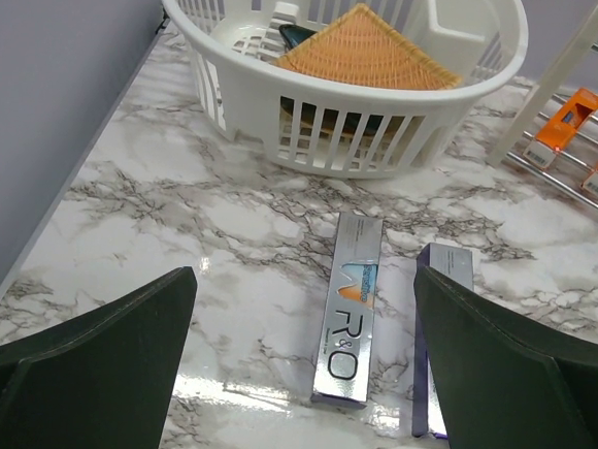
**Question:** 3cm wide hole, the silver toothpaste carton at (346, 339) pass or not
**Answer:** No

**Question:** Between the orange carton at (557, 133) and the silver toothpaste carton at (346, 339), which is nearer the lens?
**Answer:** The silver toothpaste carton

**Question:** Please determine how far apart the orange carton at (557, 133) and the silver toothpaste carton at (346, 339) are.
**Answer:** 38.5cm

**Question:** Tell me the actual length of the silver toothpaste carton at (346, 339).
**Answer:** 18.6cm

